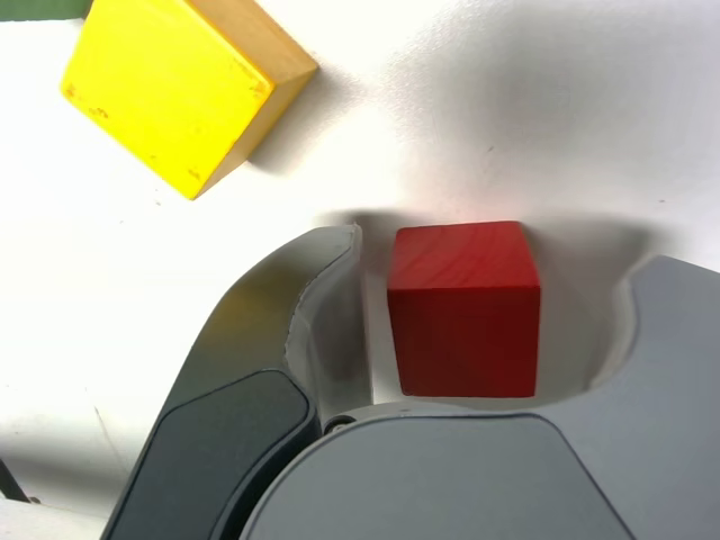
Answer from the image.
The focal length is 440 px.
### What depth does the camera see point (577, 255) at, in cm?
14.7 cm

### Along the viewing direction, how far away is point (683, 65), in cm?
11.5 cm

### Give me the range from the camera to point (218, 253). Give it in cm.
17.2 cm

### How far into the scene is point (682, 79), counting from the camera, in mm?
117 mm

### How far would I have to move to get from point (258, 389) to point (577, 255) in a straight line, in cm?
12.0 cm

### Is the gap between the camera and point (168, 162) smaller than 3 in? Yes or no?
no

